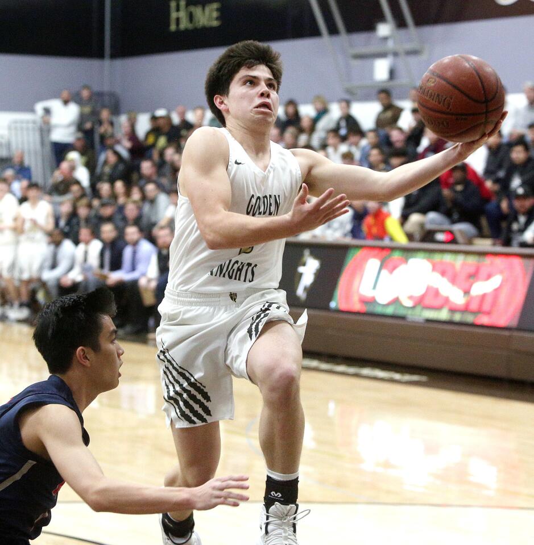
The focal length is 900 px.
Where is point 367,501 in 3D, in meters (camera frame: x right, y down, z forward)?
(0.51, 1.17, 4.59)

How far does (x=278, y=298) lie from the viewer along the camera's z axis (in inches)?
136

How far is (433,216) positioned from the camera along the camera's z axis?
9.37 metres

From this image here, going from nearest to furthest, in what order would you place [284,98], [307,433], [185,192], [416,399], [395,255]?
[185,192] < [307,433] < [416,399] < [395,255] < [284,98]

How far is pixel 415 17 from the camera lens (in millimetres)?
13703

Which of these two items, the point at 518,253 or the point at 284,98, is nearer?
the point at 518,253

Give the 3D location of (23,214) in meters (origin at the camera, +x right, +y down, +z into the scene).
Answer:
(-3.46, -0.82, 12.78)

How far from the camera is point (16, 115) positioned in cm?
1847

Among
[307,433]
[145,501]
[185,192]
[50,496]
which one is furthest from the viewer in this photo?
[307,433]

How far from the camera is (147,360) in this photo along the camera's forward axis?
360 inches

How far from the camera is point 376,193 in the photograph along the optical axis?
353 cm

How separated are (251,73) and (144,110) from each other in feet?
50.5

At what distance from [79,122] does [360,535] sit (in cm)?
1458

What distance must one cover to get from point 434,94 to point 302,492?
227 cm

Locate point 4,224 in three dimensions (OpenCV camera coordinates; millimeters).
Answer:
(-3803, -696, 13031)

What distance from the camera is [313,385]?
7.77 metres

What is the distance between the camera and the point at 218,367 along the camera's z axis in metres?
3.36

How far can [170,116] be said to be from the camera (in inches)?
618

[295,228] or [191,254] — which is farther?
[191,254]

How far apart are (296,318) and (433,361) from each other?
1.44 metres

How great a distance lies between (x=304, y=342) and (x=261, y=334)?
6028 millimetres

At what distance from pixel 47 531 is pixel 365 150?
337 inches

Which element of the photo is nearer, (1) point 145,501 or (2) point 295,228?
(1) point 145,501
